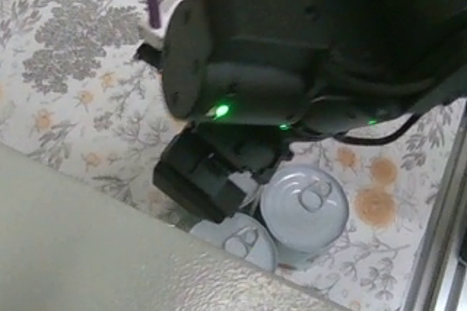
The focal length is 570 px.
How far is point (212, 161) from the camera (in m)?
0.36
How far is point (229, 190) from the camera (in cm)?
37.2
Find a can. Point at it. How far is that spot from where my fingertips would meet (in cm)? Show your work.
Where the fingertips would meet: pixel (259, 280), depth: about 9.4 cm
Can: pixel (304, 202), depth: about 47.4 cm
Forward = object depth - fingertip depth = 47.4 - 9.4 = 38.0 cm
Right of the fingertips: about 4.4 cm
Down from the fingertips: about 7.4 cm
Distance = sqrt(forward^2 + right^2 + down^2) = sqrt(38.0^2 + 4.4^2 + 7.4^2) = 39.0 cm
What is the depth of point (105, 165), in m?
0.53
